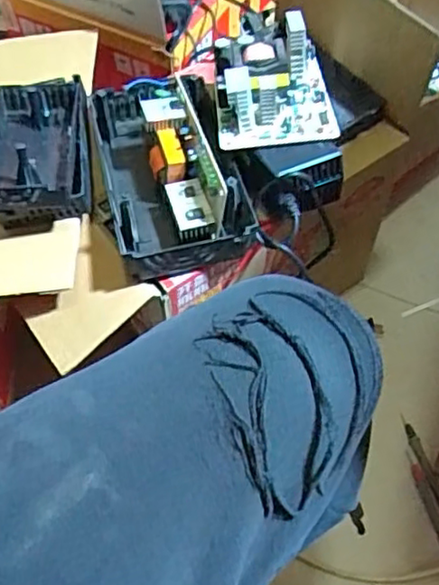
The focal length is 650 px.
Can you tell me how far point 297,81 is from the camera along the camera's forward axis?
654 mm

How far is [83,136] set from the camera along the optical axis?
66.3 centimetres

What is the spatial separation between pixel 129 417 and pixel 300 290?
0.12 metres

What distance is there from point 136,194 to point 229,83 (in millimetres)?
140

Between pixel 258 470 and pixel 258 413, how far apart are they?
0.091 ft

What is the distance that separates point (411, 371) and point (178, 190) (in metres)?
0.42

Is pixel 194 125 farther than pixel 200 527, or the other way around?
pixel 194 125

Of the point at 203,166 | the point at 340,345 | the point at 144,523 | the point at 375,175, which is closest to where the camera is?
the point at 144,523

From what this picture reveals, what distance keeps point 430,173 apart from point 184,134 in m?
0.55

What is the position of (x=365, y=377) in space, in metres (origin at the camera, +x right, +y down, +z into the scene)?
(0.078, 0.046, 0.351)

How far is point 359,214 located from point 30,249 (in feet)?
1.16

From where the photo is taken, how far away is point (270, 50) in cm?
62.8

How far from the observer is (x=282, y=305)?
0.36m

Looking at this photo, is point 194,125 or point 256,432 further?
point 194,125

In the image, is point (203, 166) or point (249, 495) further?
point (203, 166)

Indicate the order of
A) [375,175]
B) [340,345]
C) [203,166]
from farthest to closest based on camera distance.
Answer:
[375,175] → [203,166] → [340,345]

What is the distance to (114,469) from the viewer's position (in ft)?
1.04

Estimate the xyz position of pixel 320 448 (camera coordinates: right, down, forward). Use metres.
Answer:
(0.051, 0.078, 0.331)

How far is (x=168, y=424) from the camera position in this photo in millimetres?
327

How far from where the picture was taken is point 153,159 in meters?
0.61

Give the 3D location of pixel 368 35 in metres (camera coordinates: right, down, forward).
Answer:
(0.152, -0.261, 0.649)

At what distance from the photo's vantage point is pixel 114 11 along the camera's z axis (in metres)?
0.76

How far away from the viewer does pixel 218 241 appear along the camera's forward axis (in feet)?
1.85
